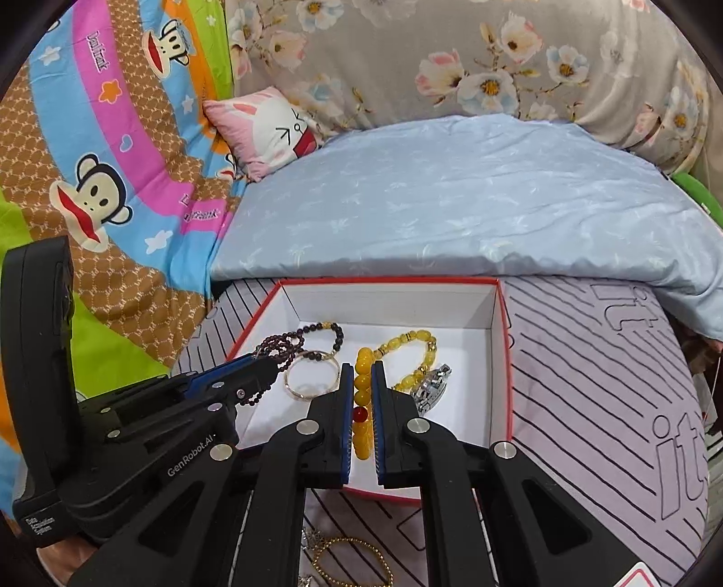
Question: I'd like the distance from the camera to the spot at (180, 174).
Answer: 55.0 cm

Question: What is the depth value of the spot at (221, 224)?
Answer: 52.3 cm

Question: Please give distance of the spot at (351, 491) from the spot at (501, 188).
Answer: 49.3 cm

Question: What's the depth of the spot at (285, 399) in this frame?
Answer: 26.2 cm

